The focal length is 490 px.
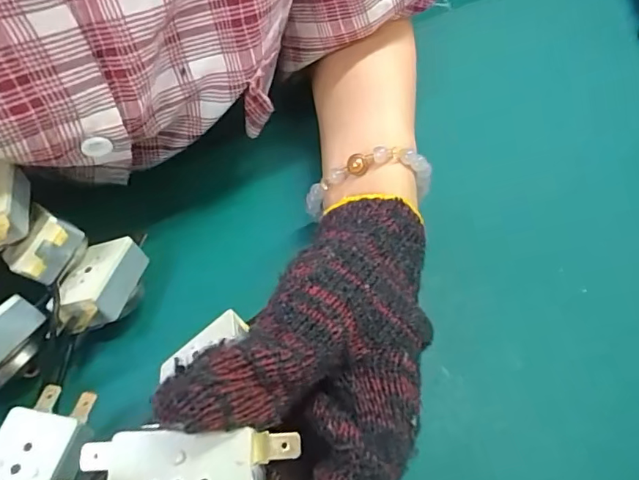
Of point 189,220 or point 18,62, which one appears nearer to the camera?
point 18,62

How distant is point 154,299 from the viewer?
0.259 meters

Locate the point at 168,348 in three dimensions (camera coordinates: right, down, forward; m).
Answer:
(-0.073, 0.052, 0.250)

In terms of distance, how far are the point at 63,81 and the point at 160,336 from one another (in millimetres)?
125

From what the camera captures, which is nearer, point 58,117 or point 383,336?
point 383,336

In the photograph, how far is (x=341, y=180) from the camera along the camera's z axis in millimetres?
244

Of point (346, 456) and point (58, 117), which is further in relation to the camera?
point (58, 117)

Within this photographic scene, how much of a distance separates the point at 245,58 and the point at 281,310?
125 mm

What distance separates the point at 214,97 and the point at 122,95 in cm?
4.3

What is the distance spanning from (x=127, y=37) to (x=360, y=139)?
116 mm

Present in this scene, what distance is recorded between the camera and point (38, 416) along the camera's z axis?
196mm

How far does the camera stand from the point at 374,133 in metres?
0.250

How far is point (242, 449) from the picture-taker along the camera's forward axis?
0.452 ft

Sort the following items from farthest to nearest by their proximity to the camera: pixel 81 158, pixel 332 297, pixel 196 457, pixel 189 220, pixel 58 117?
pixel 189 220 → pixel 81 158 → pixel 58 117 → pixel 332 297 → pixel 196 457

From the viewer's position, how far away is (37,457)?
189 mm

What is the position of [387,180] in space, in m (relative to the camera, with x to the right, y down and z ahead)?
(0.033, -0.029, 0.231)

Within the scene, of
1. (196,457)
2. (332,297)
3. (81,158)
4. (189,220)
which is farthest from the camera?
(189,220)

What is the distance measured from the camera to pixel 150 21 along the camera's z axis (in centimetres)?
19.8

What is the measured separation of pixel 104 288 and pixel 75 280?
0.066ft

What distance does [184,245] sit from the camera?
27.6cm

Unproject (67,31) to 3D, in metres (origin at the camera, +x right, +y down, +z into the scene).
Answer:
(-0.098, -0.082, 0.191)

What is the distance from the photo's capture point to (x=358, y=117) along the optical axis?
10.11 inches
